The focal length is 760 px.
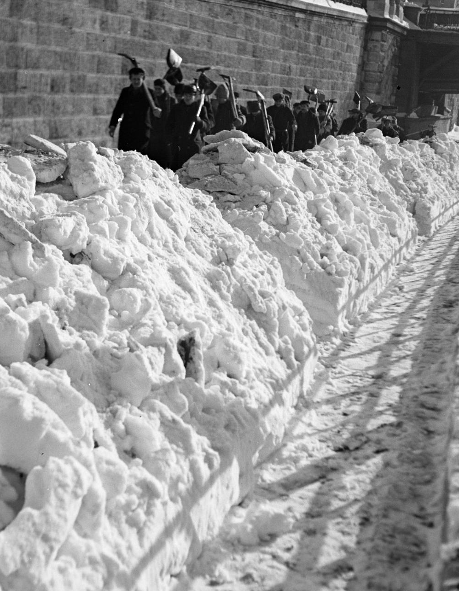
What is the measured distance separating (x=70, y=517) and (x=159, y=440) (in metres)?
0.71

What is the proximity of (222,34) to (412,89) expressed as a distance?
1844cm

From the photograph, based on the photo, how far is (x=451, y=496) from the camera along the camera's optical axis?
2902mm

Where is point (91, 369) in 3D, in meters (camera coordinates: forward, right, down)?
(3.26, -0.60, 0.32)

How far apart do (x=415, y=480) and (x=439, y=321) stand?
2.83 m

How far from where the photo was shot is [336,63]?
76.6ft

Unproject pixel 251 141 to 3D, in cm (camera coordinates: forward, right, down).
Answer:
(803, 24, -164)

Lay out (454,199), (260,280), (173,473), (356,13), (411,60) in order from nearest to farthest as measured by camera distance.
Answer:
(173,473)
(260,280)
(454,199)
(356,13)
(411,60)

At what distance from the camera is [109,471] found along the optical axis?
2793 mm

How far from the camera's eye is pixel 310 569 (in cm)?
301

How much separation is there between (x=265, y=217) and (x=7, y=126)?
456 cm

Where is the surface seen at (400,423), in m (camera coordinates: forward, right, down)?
(4.30, 0.96, 0.72)

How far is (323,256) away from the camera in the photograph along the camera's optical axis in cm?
640

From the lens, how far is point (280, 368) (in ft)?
14.7

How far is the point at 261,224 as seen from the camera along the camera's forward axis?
6.36 meters

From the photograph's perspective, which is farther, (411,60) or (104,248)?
(411,60)

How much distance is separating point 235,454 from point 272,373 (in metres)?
0.90

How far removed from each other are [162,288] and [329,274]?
2.34 metres

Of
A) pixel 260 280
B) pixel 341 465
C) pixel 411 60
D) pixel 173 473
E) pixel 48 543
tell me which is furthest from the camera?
pixel 411 60

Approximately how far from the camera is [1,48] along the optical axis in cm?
921

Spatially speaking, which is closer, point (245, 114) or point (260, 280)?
point (260, 280)

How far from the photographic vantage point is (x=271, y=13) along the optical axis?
1759 cm

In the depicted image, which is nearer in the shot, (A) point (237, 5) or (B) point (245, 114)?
(B) point (245, 114)
